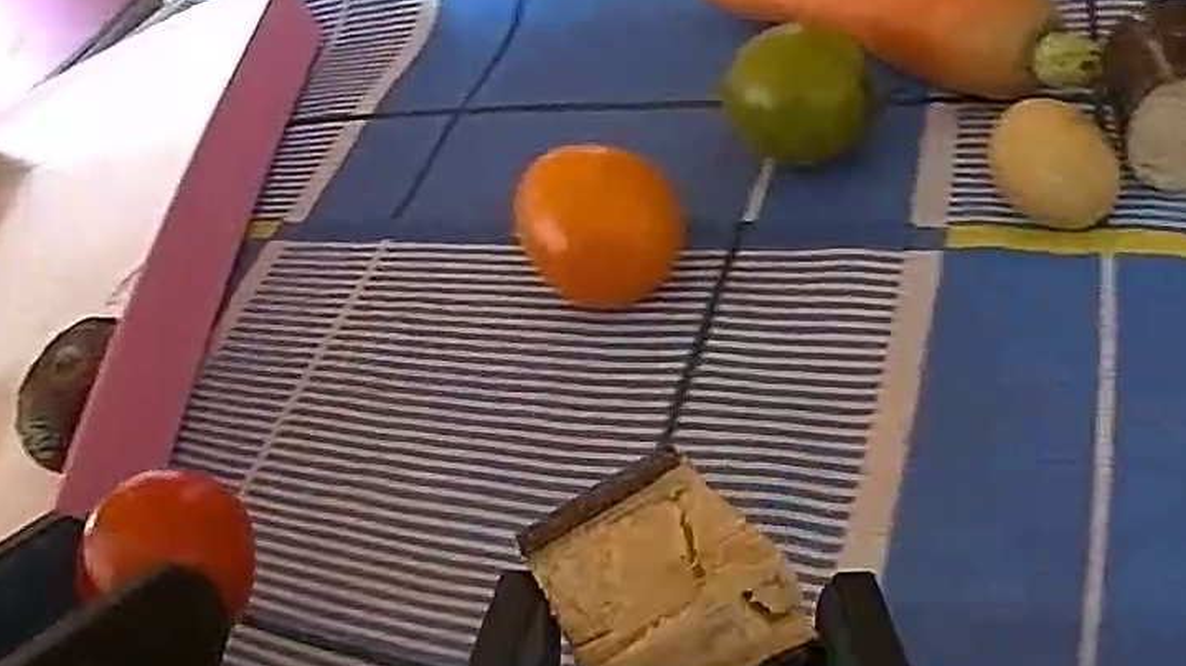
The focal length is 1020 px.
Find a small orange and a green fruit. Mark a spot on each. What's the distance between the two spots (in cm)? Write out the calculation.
Small orange: pixel (601, 229), depth ≈ 20.4 cm
Green fruit: pixel (792, 88), depth ≈ 21.9 cm
Gap across the image ≈ 5.2 cm
Depth gap = 21.9 - 20.4 = 1.5 cm
Total distance = sqrt(gap across the image^2 + depth gap^2) = sqrt(5.2^2 + 1.5^2) = 5.4 cm
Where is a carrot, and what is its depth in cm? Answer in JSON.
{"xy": [967, 28], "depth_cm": 21.7}
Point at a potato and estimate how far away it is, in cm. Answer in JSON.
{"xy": [1049, 155], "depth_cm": 19.2}
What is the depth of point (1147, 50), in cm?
18.5
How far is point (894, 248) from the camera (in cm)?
20.9
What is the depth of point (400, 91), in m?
0.30
